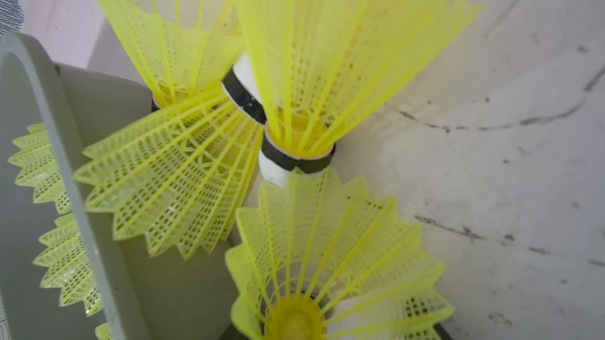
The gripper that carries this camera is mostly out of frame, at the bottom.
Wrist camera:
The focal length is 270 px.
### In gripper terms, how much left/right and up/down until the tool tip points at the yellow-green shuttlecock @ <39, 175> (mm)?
166 left / 15 up

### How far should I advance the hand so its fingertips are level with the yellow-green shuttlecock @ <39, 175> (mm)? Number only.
70

